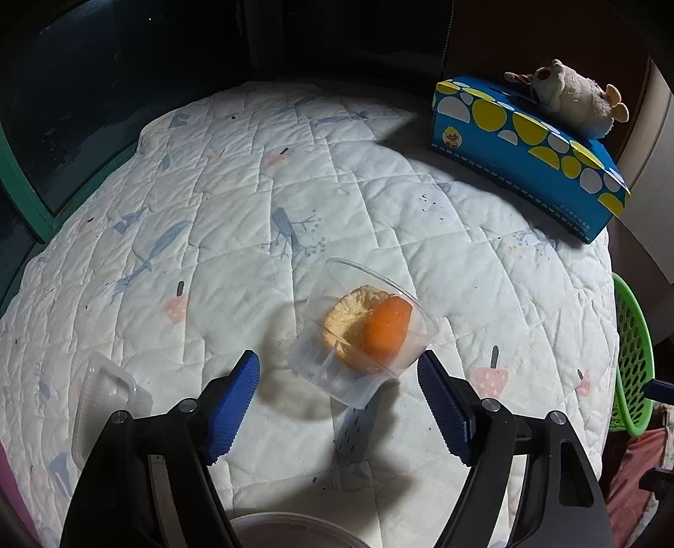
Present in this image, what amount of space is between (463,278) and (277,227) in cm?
14.3

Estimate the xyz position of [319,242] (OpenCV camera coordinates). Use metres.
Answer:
(-0.012, -0.032, 0.185)

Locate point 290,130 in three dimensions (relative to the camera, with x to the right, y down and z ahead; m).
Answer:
(-0.058, -0.198, 0.284)

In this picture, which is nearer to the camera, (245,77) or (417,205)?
(417,205)

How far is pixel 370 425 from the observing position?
0.398 ft

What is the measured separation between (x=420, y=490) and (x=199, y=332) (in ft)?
0.529

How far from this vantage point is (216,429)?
0.218 ft

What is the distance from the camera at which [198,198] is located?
0.223m

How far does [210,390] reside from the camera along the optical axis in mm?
83

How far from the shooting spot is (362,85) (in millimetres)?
407

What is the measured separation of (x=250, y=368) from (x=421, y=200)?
186 mm

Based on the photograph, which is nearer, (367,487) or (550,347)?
(367,487)

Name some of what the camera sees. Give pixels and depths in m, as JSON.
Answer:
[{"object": "quilt", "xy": [253, 190], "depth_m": 0.221}, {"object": "box", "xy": [527, 143], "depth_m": 0.163}, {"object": "cup", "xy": [362, 333], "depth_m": 0.124}]

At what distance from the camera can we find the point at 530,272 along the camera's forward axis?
0.543 feet

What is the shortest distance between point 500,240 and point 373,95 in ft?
1.185

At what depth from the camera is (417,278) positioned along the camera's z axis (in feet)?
0.547

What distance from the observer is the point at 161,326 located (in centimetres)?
15.2

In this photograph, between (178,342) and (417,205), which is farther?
(417,205)
